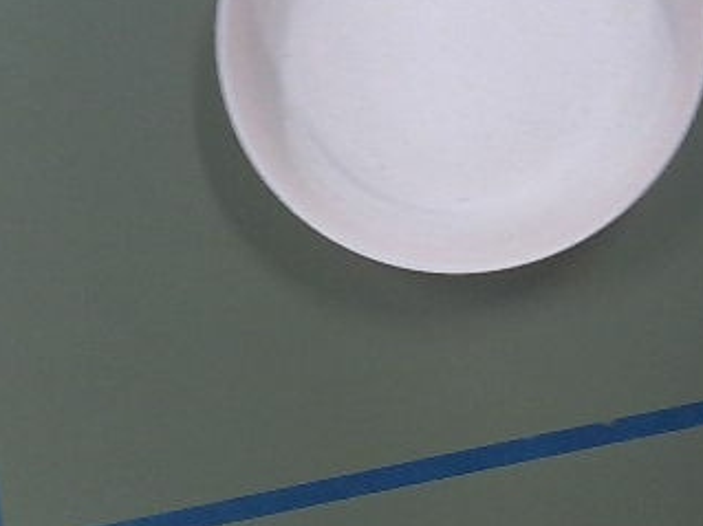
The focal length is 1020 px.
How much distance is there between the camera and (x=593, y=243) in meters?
0.436

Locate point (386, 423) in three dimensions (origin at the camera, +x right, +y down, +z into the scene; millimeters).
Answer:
(16, 70, 445)

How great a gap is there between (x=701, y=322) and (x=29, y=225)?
0.297m

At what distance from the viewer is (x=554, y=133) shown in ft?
1.425

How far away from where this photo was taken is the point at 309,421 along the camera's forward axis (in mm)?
448

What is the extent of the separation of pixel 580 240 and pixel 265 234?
0.451 feet

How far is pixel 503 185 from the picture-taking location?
0.435m

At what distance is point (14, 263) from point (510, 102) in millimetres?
229

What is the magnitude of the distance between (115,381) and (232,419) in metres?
0.054

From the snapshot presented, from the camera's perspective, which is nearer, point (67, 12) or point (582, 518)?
point (582, 518)

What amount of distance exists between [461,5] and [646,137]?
0.321 feet

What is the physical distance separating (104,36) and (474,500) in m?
0.262

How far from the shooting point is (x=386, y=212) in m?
0.434

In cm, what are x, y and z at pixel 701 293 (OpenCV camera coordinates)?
(15.1, 1.3, 43.1)

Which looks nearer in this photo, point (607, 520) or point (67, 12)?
point (607, 520)

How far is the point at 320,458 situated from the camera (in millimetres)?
447

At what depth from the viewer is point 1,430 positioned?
46.2 cm

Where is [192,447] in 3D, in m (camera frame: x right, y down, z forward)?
(-0.069, 0.081, 0.453)

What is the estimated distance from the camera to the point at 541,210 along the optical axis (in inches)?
16.93

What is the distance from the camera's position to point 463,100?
0.439 m

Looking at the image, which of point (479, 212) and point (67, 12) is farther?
point (67, 12)
